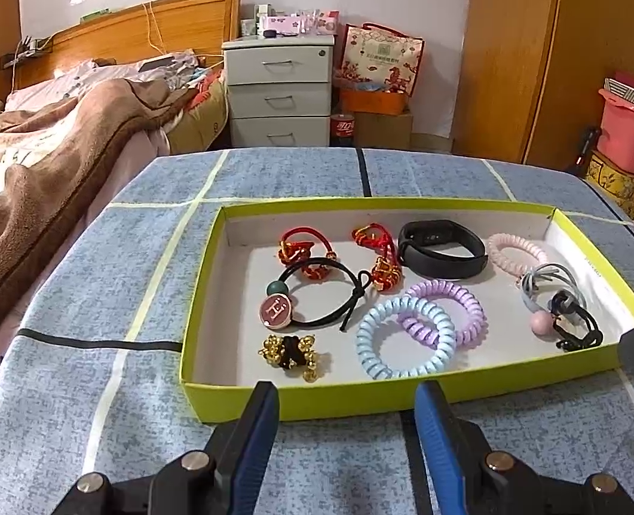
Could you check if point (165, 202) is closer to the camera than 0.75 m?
yes
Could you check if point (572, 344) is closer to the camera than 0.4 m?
yes
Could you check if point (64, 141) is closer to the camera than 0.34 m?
no
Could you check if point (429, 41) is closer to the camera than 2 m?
yes
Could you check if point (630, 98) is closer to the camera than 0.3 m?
no
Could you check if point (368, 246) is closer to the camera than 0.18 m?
no
